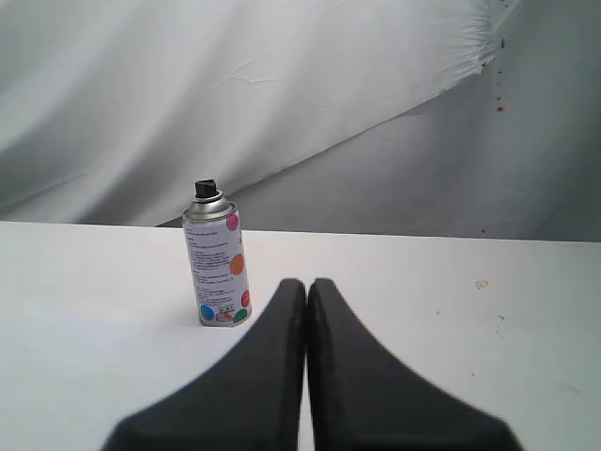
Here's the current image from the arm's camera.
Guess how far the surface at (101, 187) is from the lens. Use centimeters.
109.6

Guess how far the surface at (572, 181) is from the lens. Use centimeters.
89.1

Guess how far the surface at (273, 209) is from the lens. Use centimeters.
106.2

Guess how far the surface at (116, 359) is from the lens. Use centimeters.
47.0

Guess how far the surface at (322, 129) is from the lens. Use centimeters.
96.6

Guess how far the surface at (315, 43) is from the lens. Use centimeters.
89.8

